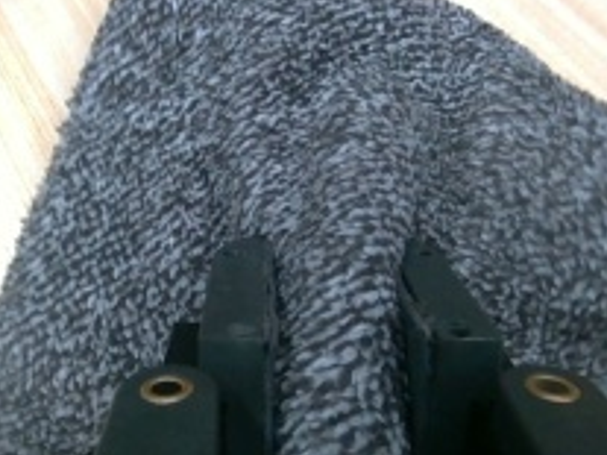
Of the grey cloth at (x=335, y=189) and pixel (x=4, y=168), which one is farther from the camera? pixel (x=4, y=168)
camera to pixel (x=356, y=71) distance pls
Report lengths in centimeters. approx. 12.1 centimeters
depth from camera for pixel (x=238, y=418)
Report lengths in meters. approx. 0.073 meters
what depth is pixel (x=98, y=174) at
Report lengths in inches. approx. 4.3 inches
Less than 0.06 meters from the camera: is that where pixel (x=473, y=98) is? no
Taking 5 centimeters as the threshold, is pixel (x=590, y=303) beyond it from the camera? yes
